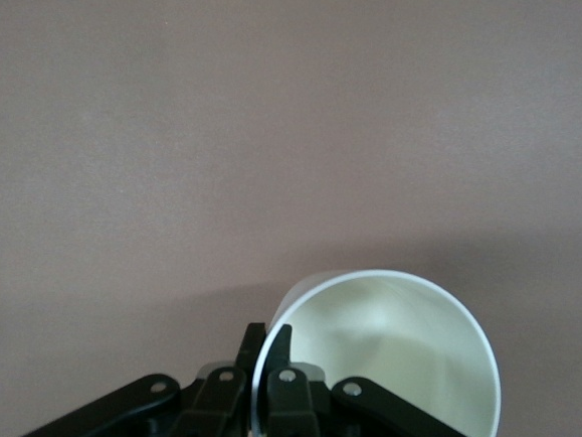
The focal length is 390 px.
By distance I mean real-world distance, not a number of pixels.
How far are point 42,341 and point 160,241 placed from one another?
101mm

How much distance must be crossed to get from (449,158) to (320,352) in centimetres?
15.1

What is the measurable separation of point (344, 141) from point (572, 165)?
0.153m

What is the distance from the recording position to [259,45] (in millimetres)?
254

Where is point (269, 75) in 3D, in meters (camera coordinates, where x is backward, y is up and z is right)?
(-0.254, 0.094, -0.014)

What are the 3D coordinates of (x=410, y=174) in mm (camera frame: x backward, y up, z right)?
(-255, 29, 78)

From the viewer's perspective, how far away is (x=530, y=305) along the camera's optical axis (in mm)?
255

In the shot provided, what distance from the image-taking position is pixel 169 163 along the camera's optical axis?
0.834 feet

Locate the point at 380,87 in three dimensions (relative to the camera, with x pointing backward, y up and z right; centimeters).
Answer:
(-25.5, 8.6, 5.9)

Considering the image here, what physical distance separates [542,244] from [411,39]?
160mm

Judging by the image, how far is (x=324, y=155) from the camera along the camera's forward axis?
0.255 m

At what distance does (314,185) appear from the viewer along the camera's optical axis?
10.02 inches

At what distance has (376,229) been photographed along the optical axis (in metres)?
0.255

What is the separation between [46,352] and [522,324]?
12.31 inches

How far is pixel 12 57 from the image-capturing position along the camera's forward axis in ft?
0.832

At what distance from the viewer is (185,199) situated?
0.834ft

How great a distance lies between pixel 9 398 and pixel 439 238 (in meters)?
0.300

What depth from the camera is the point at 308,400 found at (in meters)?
0.109
